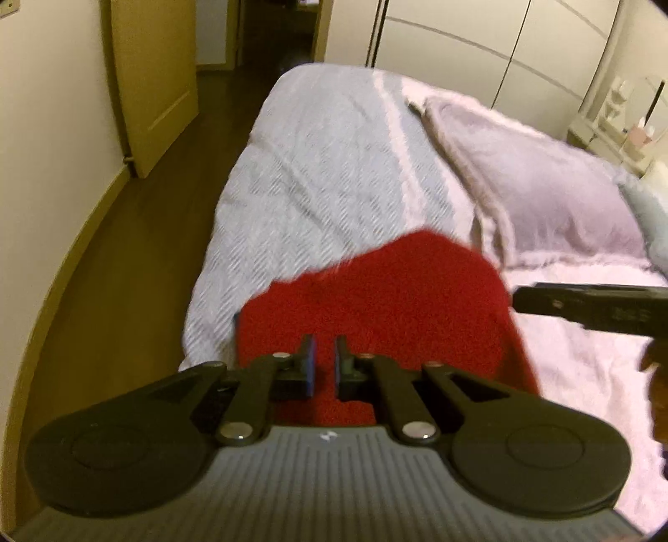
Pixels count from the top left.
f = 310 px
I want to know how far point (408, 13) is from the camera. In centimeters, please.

The camera is 118.0 cm from point (408, 13).

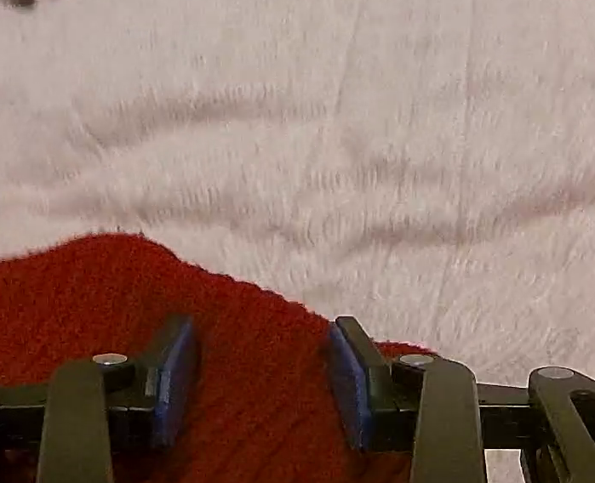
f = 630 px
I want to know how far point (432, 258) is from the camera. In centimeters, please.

The camera is 21.3 cm from point (432, 258).

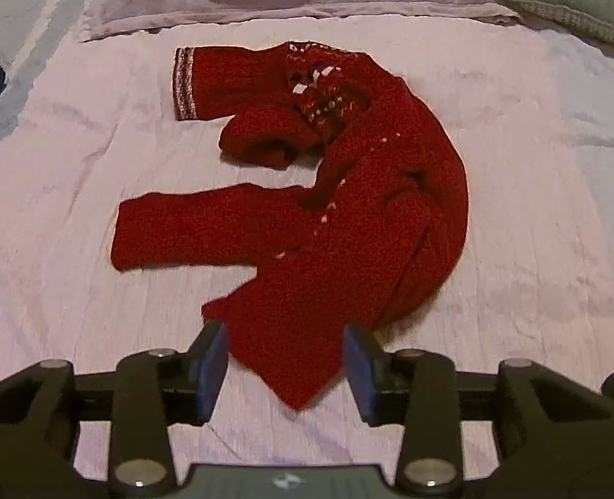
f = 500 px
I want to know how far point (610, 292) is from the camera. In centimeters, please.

The camera is 46.5 cm from point (610, 292).

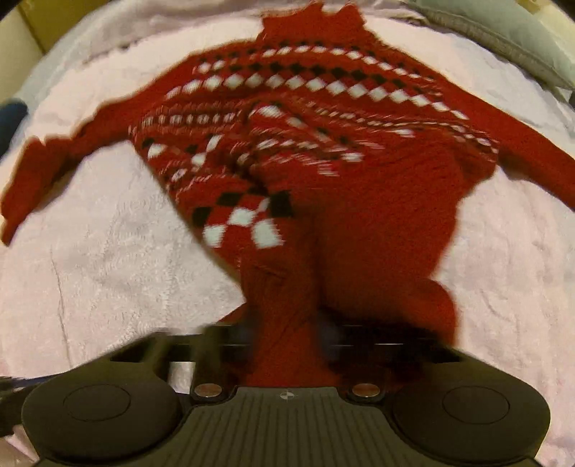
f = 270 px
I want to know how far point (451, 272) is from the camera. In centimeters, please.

The camera is 17.9 cm from point (451, 272).

